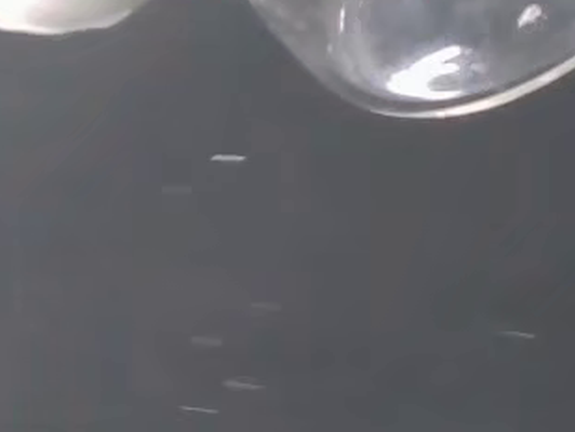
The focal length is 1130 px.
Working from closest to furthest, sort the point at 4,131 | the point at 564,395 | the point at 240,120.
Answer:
the point at 564,395
the point at 240,120
the point at 4,131

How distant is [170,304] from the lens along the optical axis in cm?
30.2

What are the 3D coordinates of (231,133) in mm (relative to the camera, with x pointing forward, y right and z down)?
(345, -17, -25)

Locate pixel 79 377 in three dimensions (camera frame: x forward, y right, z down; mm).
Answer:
(302, -54, 42)

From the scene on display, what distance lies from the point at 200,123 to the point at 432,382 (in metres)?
0.149

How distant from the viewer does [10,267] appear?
0.358 metres

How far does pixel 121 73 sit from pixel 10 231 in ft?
0.241

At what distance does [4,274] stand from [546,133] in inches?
6.95

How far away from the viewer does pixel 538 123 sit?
272mm

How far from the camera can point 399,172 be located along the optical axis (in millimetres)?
288

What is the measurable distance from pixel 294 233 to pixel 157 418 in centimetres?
5.8

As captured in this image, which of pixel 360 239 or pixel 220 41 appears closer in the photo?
pixel 360 239

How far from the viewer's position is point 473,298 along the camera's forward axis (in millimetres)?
244

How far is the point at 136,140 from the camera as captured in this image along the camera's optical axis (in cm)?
37.1

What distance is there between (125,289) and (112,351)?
2.2cm

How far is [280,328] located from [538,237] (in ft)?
0.218

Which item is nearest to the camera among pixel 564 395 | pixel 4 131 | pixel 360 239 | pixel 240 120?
pixel 564 395

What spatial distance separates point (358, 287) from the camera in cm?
26.7

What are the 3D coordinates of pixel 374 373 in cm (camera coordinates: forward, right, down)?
(24.6, 1.9, 3.4)

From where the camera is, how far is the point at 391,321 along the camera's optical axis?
0.254 metres

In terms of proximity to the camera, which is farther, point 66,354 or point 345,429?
point 66,354

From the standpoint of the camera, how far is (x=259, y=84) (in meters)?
0.355

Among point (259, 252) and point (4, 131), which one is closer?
point (259, 252)
